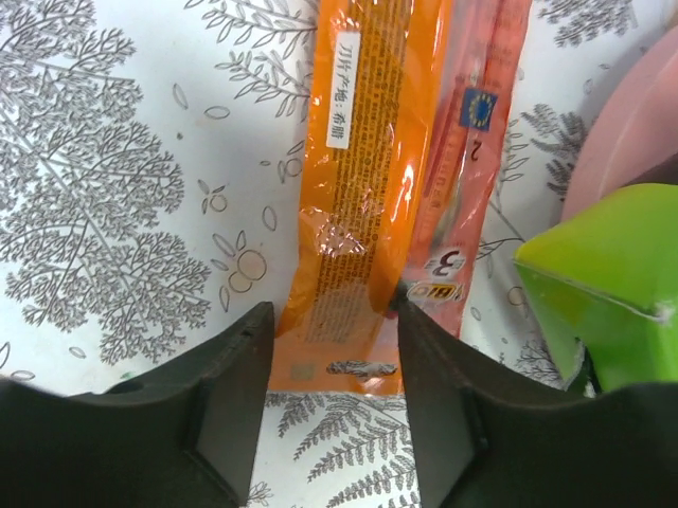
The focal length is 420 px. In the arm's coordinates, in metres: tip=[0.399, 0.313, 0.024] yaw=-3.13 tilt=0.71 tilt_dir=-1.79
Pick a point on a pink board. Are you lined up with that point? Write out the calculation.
Pink board: at (634, 132)
Where the gripper would land, going straight down: (335, 312)
Offset right in the image ≈ 0.095 m
Offset up in the image ≈ 0.062 m
Image right, in the arm's axes = (cos(yaw), sin(yaw)) = (cos(-3.13), sin(-3.13)) = (-1.000, -0.012)
Image up, in the arm's axes = (-sin(yaw), cos(yaw)) = (0.012, -1.000)
Move = offset right × image right + offset up × image up = 0.095 × (-1.000, -0.012) + 0.062 × (0.012, -1.000) = (-0.094, -0.063) m
New position = tip + move = (0.399, 0.313) + (-0.094, -0.063) = (0.305, 0.250) m
Distance to move = √((-0.094)² + (-0.063)²) = 0.113 m
Lined up (within 0.02 m)? 0.113 ≥ 0.02, so no
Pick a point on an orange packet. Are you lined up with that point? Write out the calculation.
Orange packet: at (379, 50)
Where the gripper would land, going straight down: (335, 312)
Offset right in the image ≈ 0.009 m
Offset up in the image ≈ 0.082 m
Image right, in the arm's axes = (cos(yaw), sin(yaw)) = (cos(-3.13), sin(-3.13)) = (-1.000, -0.012)
Image up, in the arm's axes = (-sin(yaw), cos(yaw)) = (0.012, -1.000)
Move = offset right × image right + offset up × image up = 0.009 × (-1.000, -0.012) + 0.082 × (0.012, -1.000) = (-0.008, -0.082) m
New position = tip + move = (0.399, 0.313) + (-0.008, -0.082) = (0.391, 0.231) m
Distance to move = √((-0.008)² + (-0.082)²) = 0.082 m
Lined up (within 0.02 m)? 0.082 ≥ 0.02, so no
